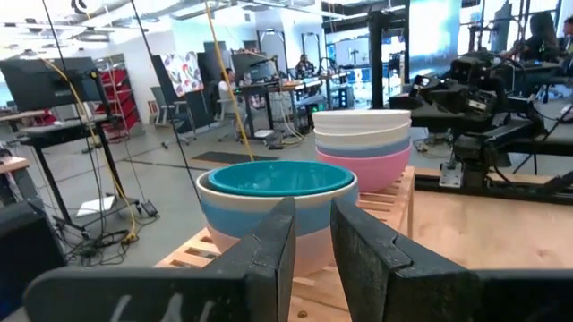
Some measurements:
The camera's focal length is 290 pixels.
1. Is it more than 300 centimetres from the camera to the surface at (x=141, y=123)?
yes
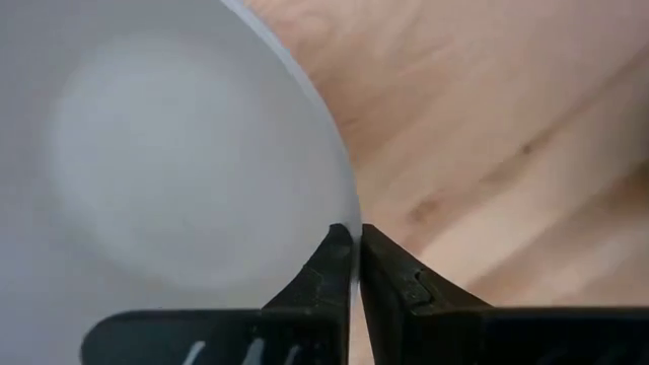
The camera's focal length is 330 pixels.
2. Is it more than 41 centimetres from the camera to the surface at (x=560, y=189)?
no
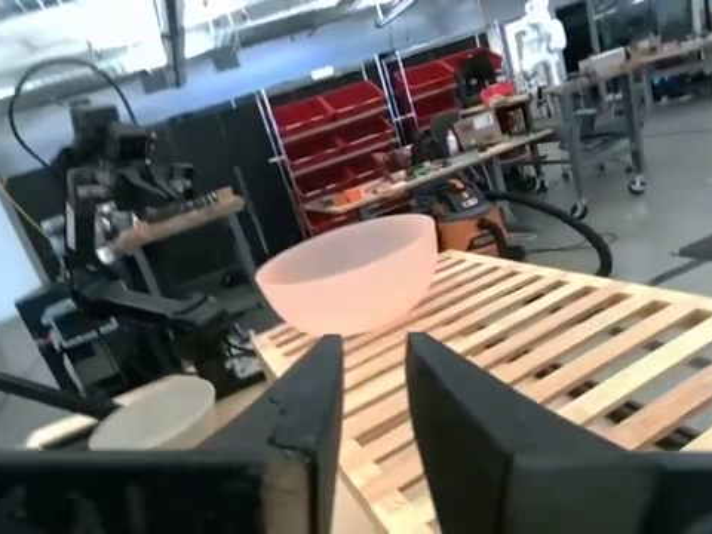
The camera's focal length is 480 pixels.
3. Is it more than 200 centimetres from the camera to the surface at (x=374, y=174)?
yes
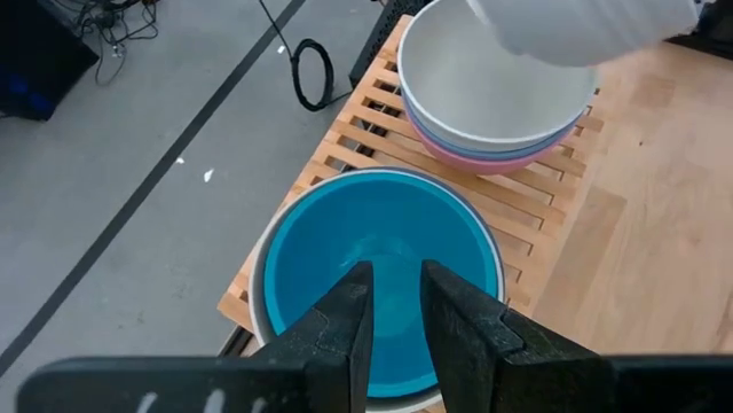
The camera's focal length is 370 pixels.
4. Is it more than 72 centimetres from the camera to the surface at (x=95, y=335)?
yes
